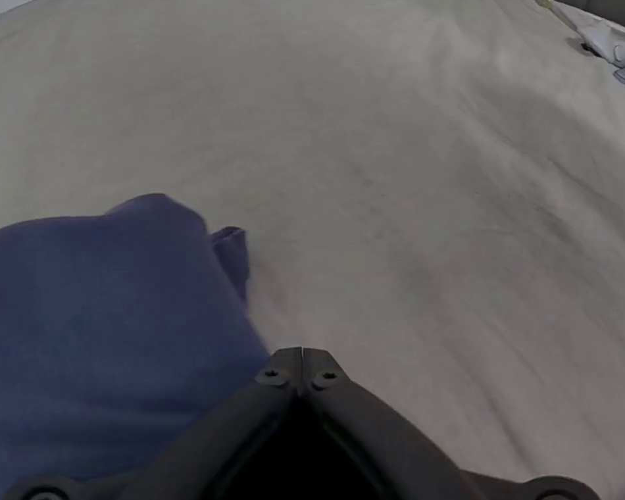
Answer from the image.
Tell me if pixel (45,137) is farther away than pixel (441,287). Return a boolean.

true

Check whether pixel (322,256) lies at a greater depth than pixel (185,33). Return a boolean.

false

farther from camera: pixel (418,35) or pixel (275,411)?

pixel (418,35)

How far does pixel (185,33) sit from pixel (533,372) (inches)? Leave out the unit.

15.9

Please estimate how far pixel (322,256) lies from pixel (45,137). Report lengths in inches. Leave out the unit.

8.4

What is the distance between the camera and pixel (533,372) (inches)? Leave out the unit.

5.3

